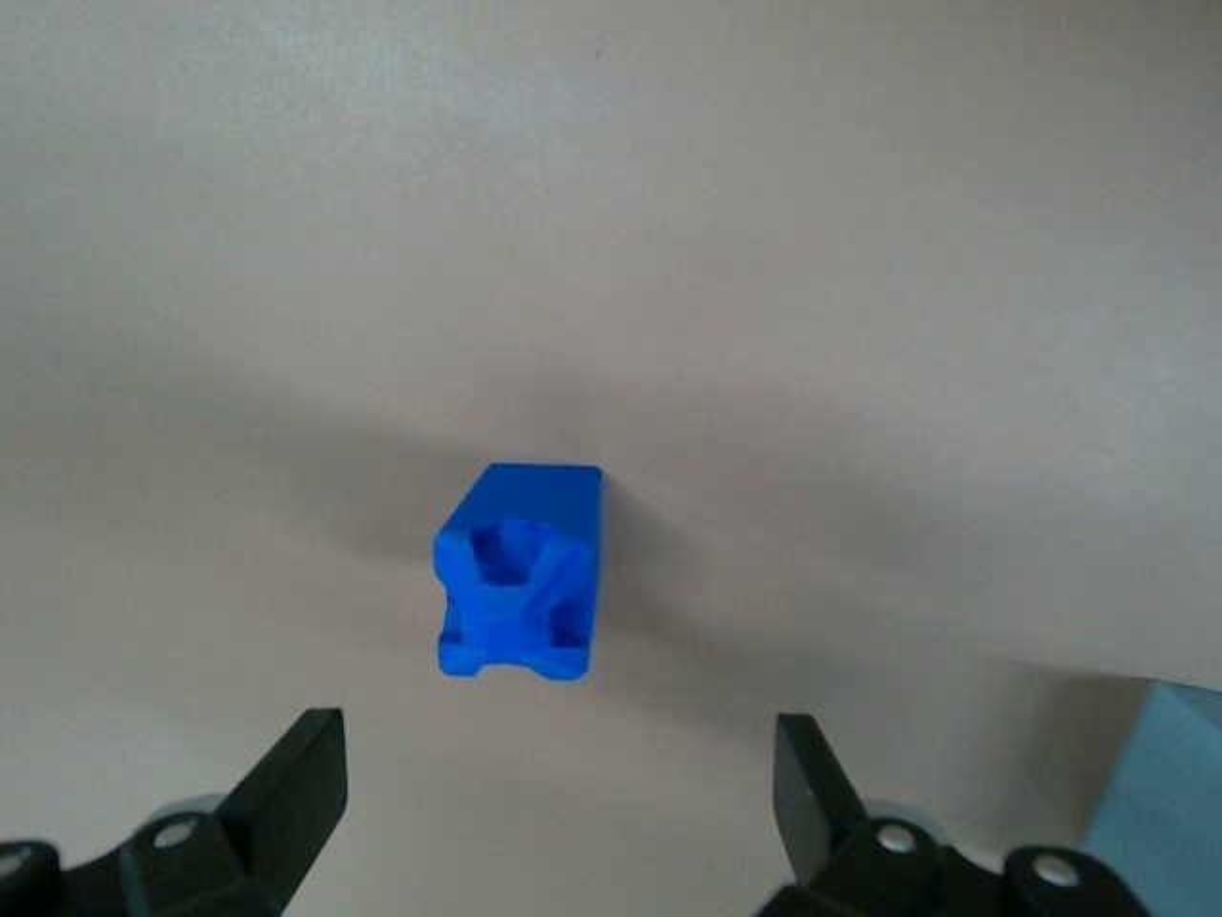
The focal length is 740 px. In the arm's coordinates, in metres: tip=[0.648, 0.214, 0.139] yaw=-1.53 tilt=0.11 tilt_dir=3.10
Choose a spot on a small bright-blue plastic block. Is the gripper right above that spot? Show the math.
Small bright-blue plastic block: at (520, 545)
Going straight down, the gripper lands at: (589, 588)
Error right in the picture ≈ -0.019 m
Error up in the picture ≈ 0.013 m
Picture right, in the arm's axes = (cos(yaw), sin(yaw)) = (cos(-1.53), sin(-1.53)) = (0.041, -0.999)
Picture up, in the arm's axes = (-sin(yaw), cos(yaw)) = (0.999, 0.041)
Move = error right × picture right + error up × picture up = -0.019 × (0.041, -0.999) + 0.013 × (0.999, 0.041) = (0.012, 0.020) m
Goal = tip + move = (0.648, 0.214) + (0.012, 0.020) = (0.660, 0.234) m
Length of the move = √(0.012² + 0.020²) = 0.023 m
Lined up (within 0.02 m)? 0.023 ≥ 0.02, so no
